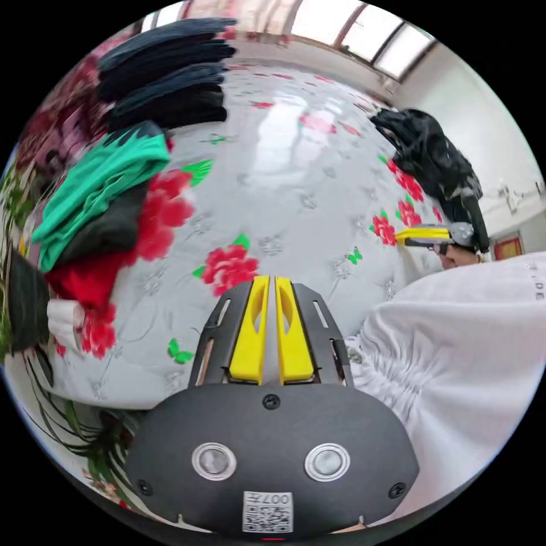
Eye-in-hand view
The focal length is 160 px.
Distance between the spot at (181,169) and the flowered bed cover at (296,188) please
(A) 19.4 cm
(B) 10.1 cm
A
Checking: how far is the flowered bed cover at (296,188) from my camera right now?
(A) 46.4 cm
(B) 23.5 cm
B
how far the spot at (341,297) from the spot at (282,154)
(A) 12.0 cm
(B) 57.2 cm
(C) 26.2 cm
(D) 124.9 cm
C
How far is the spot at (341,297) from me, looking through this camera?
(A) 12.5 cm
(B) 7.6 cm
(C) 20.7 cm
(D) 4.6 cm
C
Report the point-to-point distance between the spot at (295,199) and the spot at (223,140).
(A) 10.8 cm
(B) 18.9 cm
B
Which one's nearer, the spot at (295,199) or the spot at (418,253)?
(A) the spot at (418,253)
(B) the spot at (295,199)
B
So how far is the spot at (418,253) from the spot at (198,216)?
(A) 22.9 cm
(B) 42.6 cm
B
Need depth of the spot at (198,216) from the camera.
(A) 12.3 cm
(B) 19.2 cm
B
